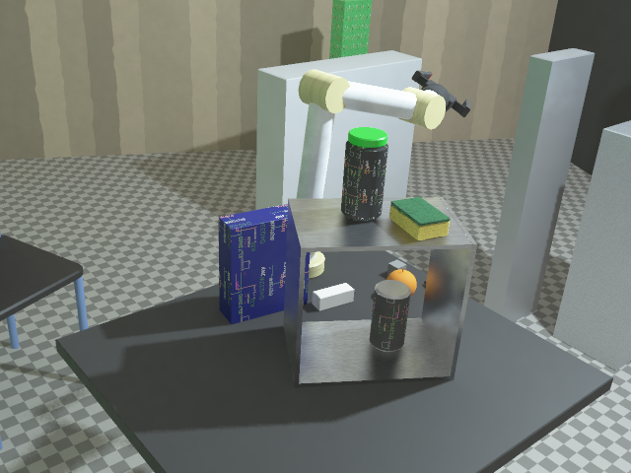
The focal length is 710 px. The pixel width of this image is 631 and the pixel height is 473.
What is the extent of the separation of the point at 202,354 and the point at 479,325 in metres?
0.556

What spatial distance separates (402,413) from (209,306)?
1.545 ft

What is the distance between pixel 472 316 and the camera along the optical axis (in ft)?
4.815

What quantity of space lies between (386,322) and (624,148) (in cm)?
155.4

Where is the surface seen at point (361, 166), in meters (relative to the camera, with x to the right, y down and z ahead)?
(0.075, -0.115, 1.159)

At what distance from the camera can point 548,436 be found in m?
2.363

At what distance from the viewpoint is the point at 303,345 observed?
133.4cm

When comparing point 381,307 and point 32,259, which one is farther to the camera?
point 32,259

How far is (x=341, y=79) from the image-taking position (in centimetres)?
141.5

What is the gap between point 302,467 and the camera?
3.508 feet

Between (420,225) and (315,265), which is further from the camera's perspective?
(315,265)

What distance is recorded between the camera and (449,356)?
4.188ft

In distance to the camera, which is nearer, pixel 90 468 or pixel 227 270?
pixel 227 270

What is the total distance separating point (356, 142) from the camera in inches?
45.25

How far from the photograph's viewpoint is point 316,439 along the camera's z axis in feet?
3.692

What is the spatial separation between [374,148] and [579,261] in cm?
181.5

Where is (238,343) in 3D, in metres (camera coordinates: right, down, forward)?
(-0.146, 0.202, 1.343)
